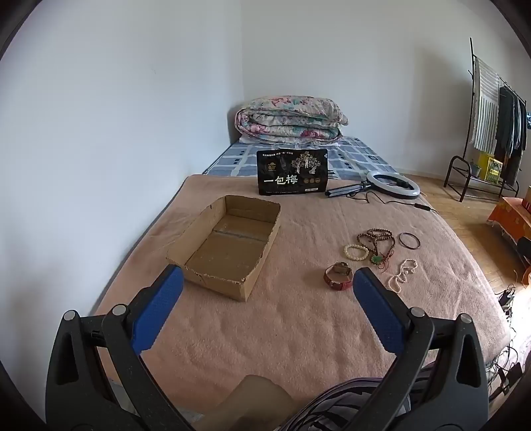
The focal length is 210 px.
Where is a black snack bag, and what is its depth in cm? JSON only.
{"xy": [284, 171], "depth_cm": 65.5}
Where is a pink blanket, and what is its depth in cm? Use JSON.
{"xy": [305, 336], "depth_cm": 28.3}
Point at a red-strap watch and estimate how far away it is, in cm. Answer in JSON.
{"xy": [338, 276], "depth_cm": 38.6}
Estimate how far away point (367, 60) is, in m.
1.286
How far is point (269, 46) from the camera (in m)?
1.333
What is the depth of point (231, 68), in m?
1.158
